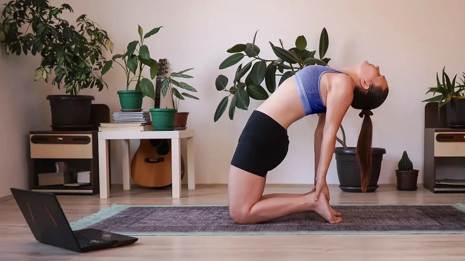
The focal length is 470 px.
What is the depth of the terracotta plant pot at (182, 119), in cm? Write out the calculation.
Endpoints: (181, 112), (181, 127)
Actual size ≈ 12.3 cm
Size in pixels = 127 - 112 = 15 px
Distance from the camera = focal length · actual size / size in pixels = 470 · 12.3 / 15 = 385.4 cm
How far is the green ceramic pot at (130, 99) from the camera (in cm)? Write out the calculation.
Endpoints: (118, 96), (143, 96)
Actual size ≈ 18.4 cm
Size in pixels = 143 - 118 = 25 px
Distance from the camera = focal length · actual size / size in pixels = 470 · 18.4 / 25 = 345.9 cm
